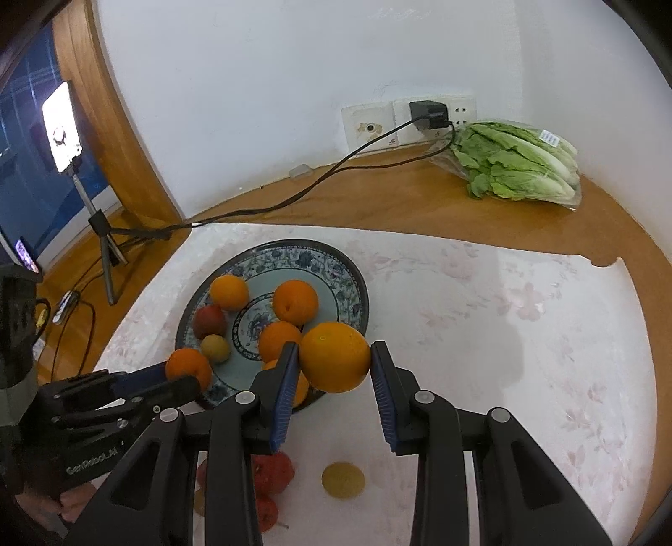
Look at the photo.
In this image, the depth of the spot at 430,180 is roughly 324 mm.
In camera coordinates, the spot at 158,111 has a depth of 271 mm.
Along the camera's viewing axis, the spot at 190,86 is 264 mm out.
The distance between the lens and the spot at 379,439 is 140 mm.
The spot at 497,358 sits 152 mm from the camera.
